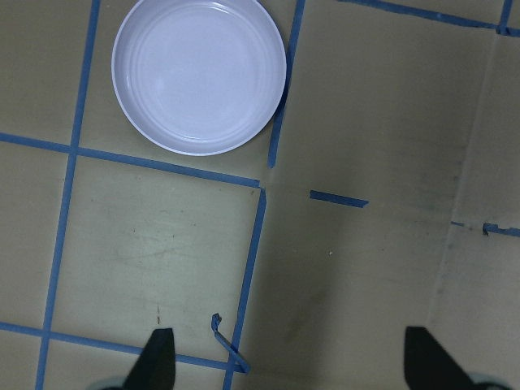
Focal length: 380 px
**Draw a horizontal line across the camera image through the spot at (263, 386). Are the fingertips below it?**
No.

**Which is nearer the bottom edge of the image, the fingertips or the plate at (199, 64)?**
The fingertips are nearer the bottom of the image than the plate at (199, 64).

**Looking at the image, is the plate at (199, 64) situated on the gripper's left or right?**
It's left for the plate at (199, 64).

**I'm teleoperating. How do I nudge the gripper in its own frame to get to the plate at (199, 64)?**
The gripper should go 0.088 m to the left, 0.184 m up and 0.309 m forward.

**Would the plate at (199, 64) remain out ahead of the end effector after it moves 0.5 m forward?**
No.

